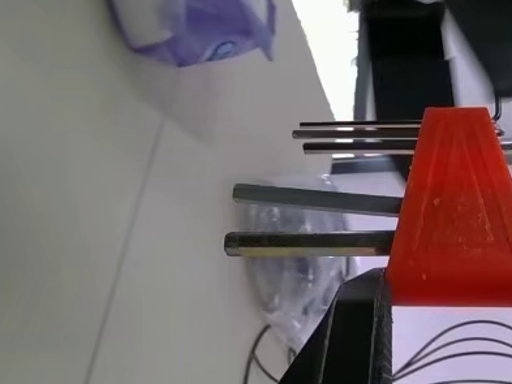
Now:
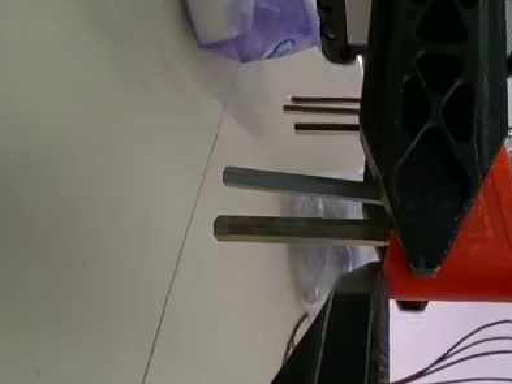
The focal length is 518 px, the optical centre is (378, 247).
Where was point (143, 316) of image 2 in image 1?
[80, 331]
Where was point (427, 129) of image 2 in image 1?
moved
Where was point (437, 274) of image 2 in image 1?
moved
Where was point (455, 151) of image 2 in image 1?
moved
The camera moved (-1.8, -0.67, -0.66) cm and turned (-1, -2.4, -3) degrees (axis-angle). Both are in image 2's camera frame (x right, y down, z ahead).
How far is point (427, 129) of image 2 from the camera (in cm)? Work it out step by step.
In image 1: it moved, so can't triangulate
Estimated depth ~ 8.7 cm
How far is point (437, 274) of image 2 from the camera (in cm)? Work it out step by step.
In image 1: it moved, so can't triangulate
Estimated depth ~ 9.0 cm
